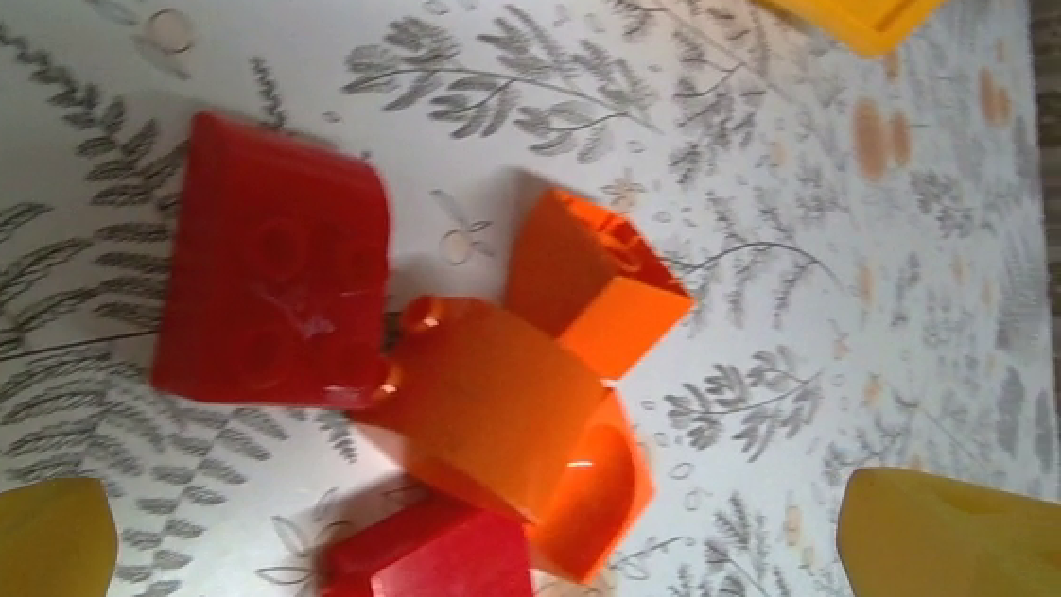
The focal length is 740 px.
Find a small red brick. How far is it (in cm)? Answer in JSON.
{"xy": [428, 596], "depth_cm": 13.6}
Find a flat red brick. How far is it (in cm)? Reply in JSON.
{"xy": [271, 265], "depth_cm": 11.5}
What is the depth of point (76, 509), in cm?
8.7
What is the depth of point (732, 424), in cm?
24.1
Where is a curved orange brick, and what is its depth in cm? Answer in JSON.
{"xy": [504, 407], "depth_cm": 13.4}
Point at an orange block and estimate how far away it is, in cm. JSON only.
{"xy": [592, 278], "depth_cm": 15.7}
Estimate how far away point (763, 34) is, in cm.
27.2
